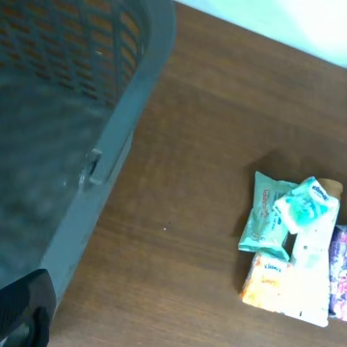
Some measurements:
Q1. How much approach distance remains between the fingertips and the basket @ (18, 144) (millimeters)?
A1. I'd say 335 mm.

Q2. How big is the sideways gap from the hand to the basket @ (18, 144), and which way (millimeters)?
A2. 268 mm left or so.

